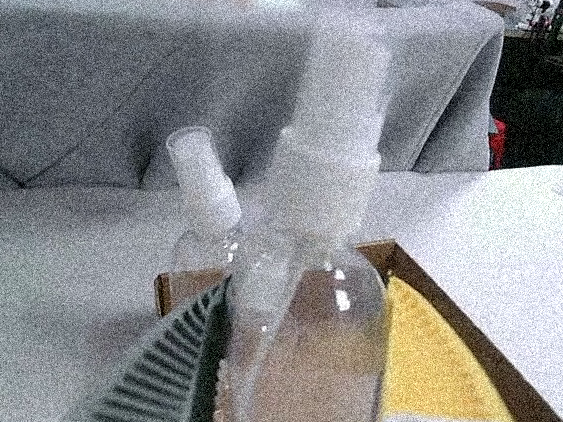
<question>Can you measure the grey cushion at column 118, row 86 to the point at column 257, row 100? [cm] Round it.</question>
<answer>9 centimeters or so.</answer>
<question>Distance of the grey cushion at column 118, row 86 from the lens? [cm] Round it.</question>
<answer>I'd estimate 29 centimeters.</answer>
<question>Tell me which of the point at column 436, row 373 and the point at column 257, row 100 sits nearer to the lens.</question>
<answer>That would be the point at column 436, row 373.</answer>
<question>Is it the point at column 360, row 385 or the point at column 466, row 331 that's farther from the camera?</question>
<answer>The point at column 466, row 331 is the farther one.</answer>
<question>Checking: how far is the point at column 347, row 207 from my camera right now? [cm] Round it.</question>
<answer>The depth is 10 centimeters.</answer>
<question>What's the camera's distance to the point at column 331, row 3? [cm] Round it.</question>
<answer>Approximately 217 centimeters.</answer>
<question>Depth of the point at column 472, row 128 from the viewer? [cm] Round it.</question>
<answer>Somewhere near 43 centimeters.</answer>
